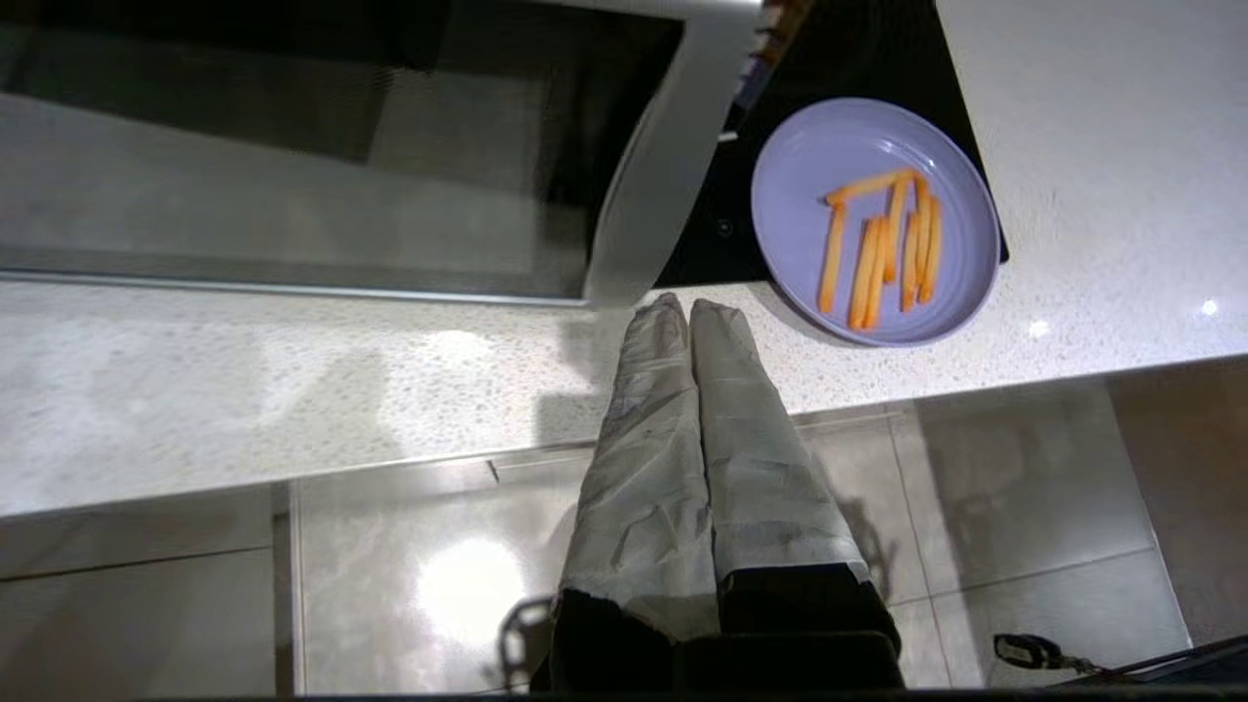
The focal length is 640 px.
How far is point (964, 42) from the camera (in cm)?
56.3
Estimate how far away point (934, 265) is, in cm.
47.4
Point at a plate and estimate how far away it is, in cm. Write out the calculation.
Position in the image: (851, 137)
Edges: (778, 127), (969, 319)
Apparent span = sqrt((969 - 778)^2 + (319 - 127)^2) = 271 px
True span ≈ 19.7 cm
Depth = focal length * true span / apparent span = 640 * 19.7 / 271 = 46.5 cm
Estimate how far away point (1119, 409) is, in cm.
141.8
